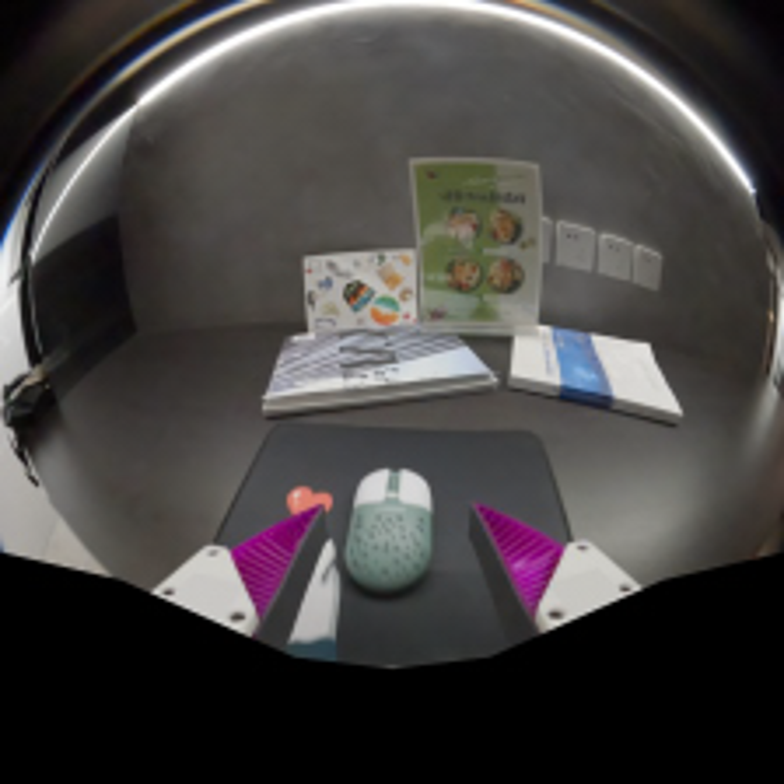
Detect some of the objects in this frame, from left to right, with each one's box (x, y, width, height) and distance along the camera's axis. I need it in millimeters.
black mouse pad: [217, 424, 353, 241], 160 mm
white and blue book: [262, 326, 235, 90], 442 mm
green computer mouse: [343, 469, 91, 126], 184 mm
white and blue book: [511, 326, 171, 98], 375 mm
white wall socket: [556, 220, 39, 53], 467 mm
white wall socket: [598, 234, 36, 46], 451 mm

